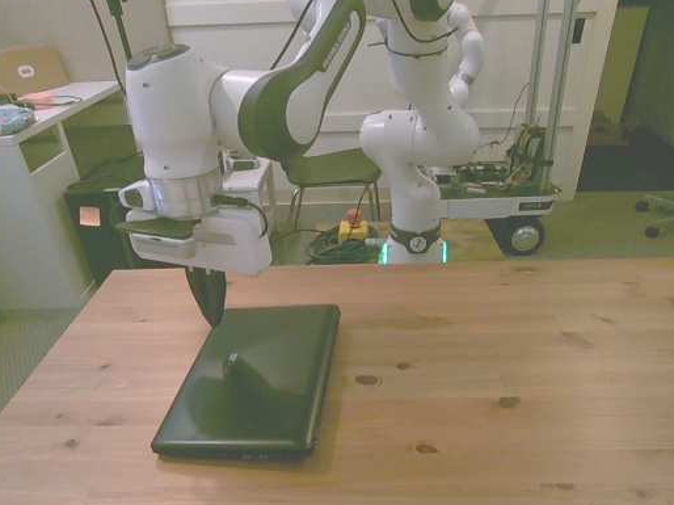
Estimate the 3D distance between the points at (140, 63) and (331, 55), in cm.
21.4
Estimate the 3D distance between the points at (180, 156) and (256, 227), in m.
0.115
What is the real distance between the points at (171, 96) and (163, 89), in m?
0.010
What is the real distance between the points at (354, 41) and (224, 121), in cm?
20.1
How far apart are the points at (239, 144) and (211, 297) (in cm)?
20.8
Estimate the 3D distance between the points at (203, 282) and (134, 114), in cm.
22.5
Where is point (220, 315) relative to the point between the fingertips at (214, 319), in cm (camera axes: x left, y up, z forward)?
-1.0, 0.6, -0.2
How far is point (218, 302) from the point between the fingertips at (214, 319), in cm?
3.5
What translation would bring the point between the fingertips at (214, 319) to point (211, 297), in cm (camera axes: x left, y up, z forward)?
-0.6, 3.2, -3.8
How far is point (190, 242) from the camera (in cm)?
65.4
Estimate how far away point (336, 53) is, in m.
0.619
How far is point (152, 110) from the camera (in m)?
0.546
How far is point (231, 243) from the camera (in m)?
0.631
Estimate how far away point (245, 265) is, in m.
0.638
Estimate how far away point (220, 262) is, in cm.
65.2
